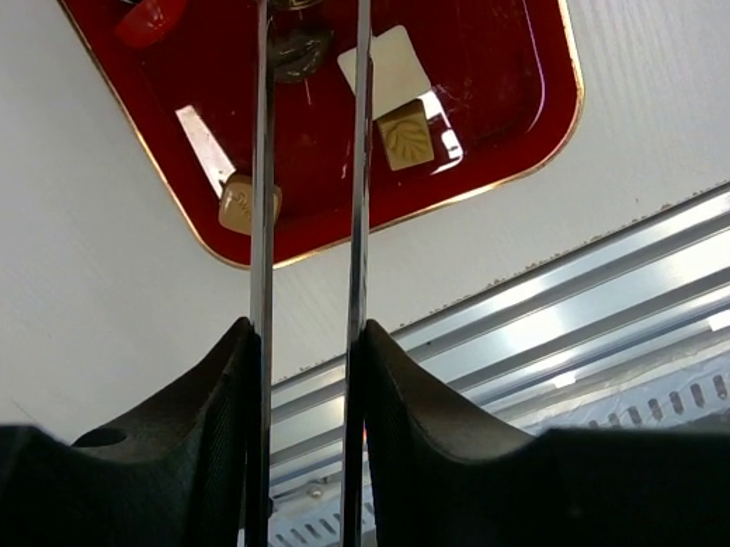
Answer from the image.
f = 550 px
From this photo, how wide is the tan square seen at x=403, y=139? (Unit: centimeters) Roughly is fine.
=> 2 centimeters
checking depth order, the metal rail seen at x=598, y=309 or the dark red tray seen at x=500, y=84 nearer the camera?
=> The dark red tray
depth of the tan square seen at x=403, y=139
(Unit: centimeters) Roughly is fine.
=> 22 centimeters
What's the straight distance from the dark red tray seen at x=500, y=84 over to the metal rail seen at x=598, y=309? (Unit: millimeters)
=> 126 millimeters
